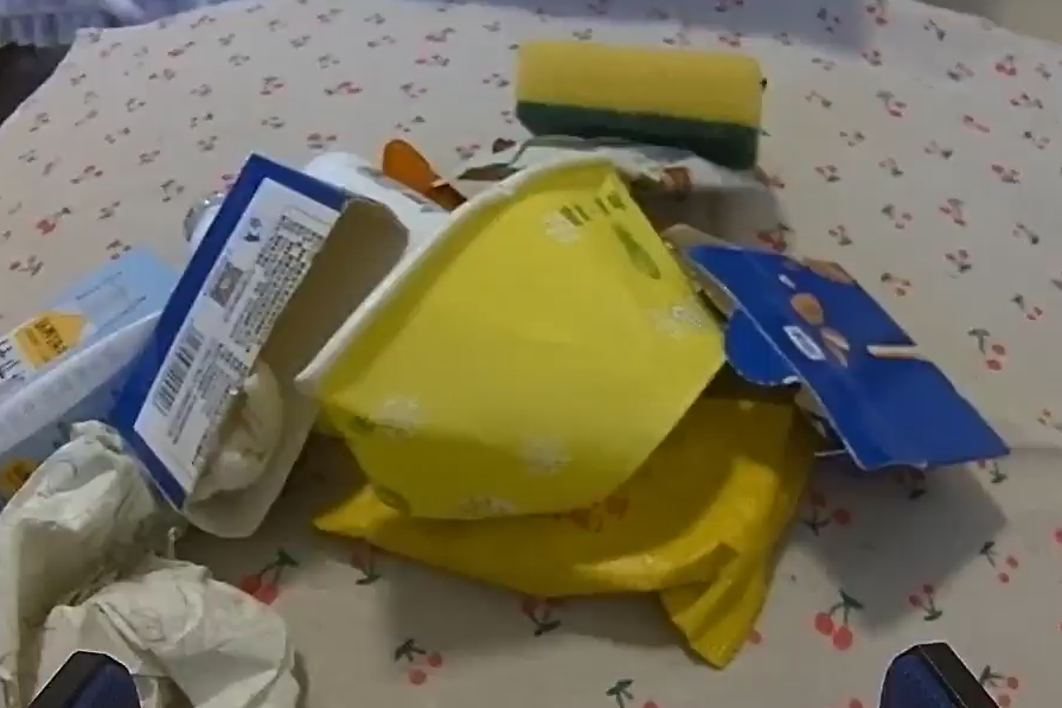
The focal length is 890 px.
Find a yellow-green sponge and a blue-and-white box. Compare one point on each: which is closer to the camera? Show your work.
Yellow-green sponge: at (641, 102), depth ~ 28.9 cm
Blue-and-white box: at (244, 327), depth ~ 21.2 cm
Depths: 21.2 < 28.9
Closer to the camera: blue-and-white box
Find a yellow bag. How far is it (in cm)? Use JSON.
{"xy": [635, 529], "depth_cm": 21.1}
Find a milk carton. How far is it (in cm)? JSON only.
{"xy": [7, 399], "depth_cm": 22.4}
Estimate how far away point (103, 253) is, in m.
0.328
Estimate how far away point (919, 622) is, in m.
0.212
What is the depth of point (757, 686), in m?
0.200
